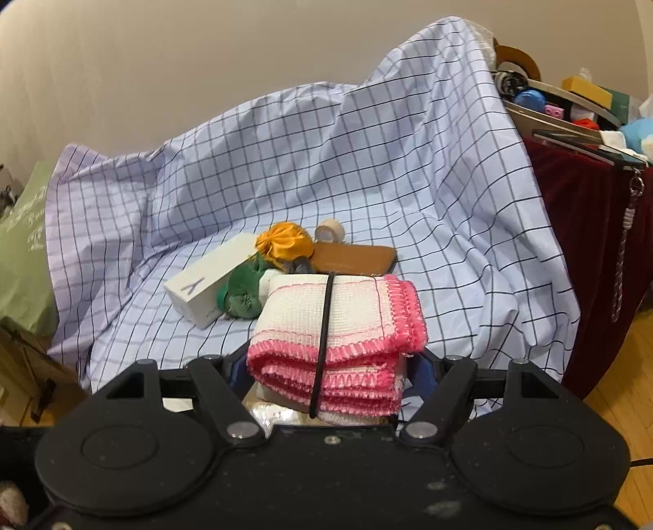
Of the surface at <463, 335> and the tape roll seen at <331, 229>, the camera is closer to the surface at <463, 335>.
Of the surface at <530, 43> and the cluttered tray seen at <571, 114>, the camera is closer to the cluttered tray seen at <571, 114>.
Of the surface at <123, 101> and the surface at <575, 126>, the camera is closer to the surface at <575, 126>.
